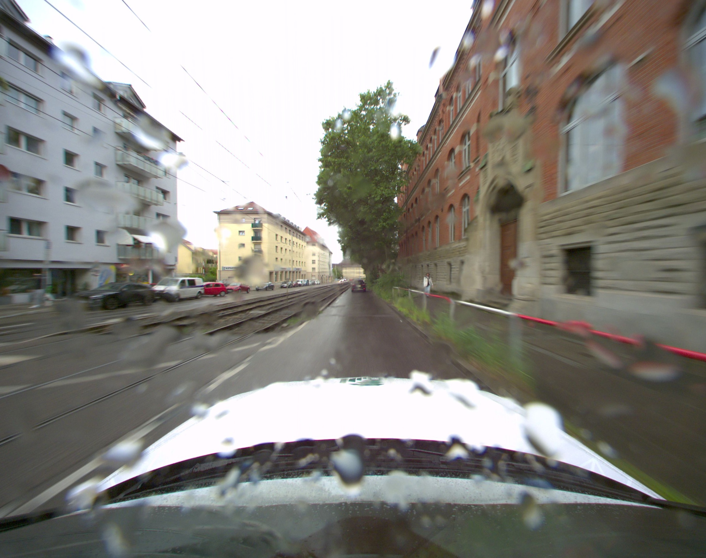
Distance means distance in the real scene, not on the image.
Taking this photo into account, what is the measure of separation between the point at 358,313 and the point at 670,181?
963cm

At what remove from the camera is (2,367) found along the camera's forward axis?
4.90 metres

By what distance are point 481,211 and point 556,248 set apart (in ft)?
16.3

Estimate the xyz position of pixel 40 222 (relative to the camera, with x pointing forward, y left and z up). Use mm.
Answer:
(17932, 21532, 3700)

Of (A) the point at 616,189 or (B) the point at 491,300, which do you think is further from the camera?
(B) the point at 491,300

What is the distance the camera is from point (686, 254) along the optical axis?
4541 millimetres

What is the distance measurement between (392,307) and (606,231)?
8.54 metres

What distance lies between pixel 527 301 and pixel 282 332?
7.53m

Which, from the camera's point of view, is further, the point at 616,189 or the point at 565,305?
the point at 565,305

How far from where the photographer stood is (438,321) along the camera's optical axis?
6.19 metres

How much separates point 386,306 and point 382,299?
4063 mm

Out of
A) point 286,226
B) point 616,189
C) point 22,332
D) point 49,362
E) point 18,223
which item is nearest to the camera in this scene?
point 49,362

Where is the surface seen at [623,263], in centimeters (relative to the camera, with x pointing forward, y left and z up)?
(561, -563, 28)

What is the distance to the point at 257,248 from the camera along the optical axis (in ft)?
186

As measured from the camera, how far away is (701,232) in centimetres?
436

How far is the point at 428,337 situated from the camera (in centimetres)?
643

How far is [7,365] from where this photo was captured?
4.96 metres

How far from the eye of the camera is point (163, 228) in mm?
28271

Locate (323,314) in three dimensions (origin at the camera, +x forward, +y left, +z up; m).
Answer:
(11.89, 1.54, -1.62)

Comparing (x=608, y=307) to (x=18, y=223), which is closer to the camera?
(x=608, y=307)

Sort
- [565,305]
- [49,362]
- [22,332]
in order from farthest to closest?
[22,332] → [565,305] → [49,362]

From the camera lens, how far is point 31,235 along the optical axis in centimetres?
1722

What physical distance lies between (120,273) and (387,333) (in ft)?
93.4
